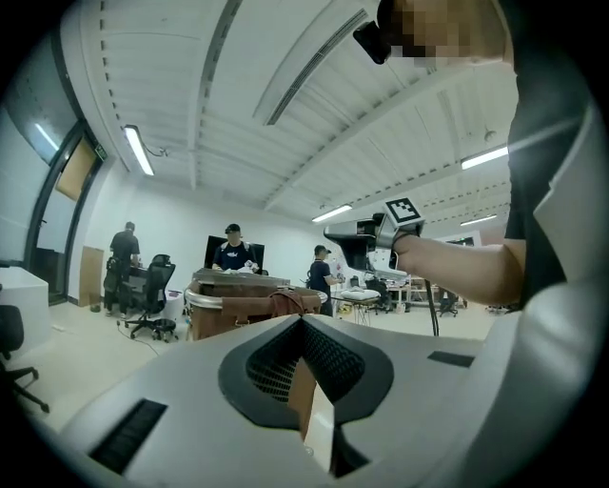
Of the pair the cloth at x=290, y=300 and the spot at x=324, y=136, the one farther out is the spot at x=324, y=136.
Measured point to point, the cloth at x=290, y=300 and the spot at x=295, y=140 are two hundred twenty-five centimetres apart.
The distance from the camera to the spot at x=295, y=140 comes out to one hundred eighty-six centimetres.
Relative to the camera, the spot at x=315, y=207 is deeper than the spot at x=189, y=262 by one hundred thirty-six centimetres.
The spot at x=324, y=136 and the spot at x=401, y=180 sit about one hundred eighty-five centimetres from each other.
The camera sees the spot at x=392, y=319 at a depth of two hundred eighty-nine centimetres.
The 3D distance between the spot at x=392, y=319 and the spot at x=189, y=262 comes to four hundred seventy-nine centimetres.
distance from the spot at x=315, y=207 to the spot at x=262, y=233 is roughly one hundred sixty-two centimetres
